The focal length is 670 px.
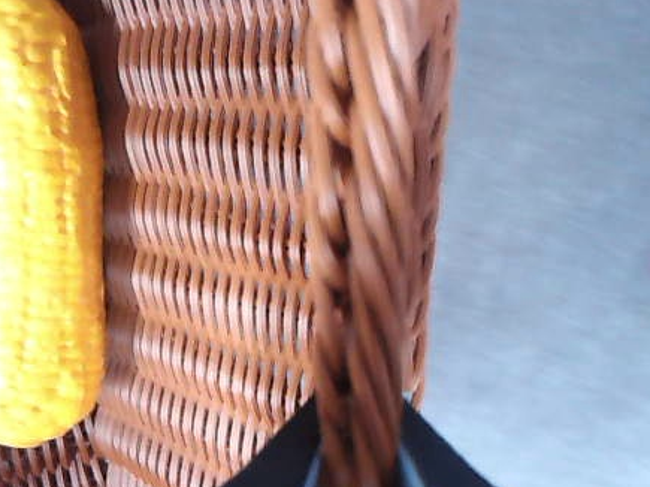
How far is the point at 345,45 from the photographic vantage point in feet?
0.321

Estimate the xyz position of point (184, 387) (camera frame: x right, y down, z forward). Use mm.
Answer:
(-43, 44, 208)

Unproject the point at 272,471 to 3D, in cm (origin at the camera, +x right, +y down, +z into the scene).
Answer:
(-0.7, 3.2, 9.5)

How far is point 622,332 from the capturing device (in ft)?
0.929

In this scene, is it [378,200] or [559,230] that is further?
[559,230]

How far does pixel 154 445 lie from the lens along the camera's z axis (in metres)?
0.220

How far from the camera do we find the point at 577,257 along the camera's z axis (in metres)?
0.287

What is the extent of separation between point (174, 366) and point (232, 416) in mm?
28

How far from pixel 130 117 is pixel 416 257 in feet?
0.447

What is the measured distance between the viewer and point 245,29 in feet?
0.588

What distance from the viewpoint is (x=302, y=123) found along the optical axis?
17.0cm

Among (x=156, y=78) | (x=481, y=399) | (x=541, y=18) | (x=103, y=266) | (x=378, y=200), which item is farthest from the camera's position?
(x=481, y=399)

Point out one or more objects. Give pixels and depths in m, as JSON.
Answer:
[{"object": "brown wicker basket", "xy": [233, 221], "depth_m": 0.188}, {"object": "bumpy yellow vegetable", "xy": [24, 215], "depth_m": 0.205}]

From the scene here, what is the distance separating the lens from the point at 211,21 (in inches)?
7.33

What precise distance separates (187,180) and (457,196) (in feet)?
0.468

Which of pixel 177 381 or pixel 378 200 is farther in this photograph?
pixel 177 381

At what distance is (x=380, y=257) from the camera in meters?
0.099

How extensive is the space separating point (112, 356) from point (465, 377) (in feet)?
0.520
